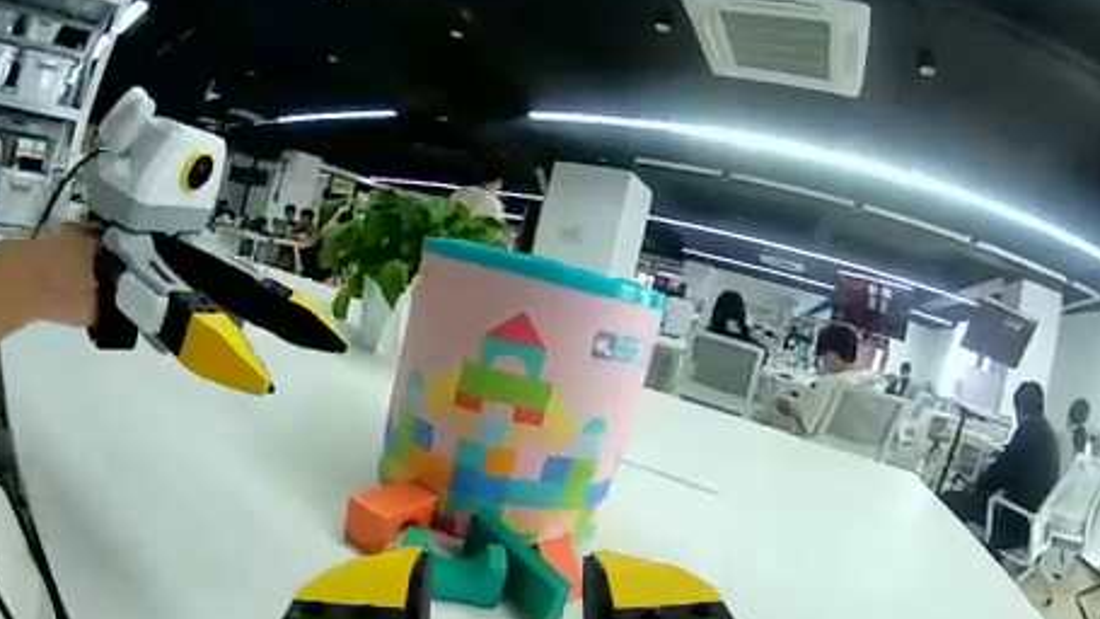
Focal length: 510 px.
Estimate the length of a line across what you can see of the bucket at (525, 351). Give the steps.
Physical span ≈ 17.6 cm
Edge pixels: (397, 370), (630, 424)
Apparent span = √((630 − 397)² + (424 − 370)²) = 239 px
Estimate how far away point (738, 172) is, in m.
4.653
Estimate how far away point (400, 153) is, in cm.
550.7
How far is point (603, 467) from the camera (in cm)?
35.3
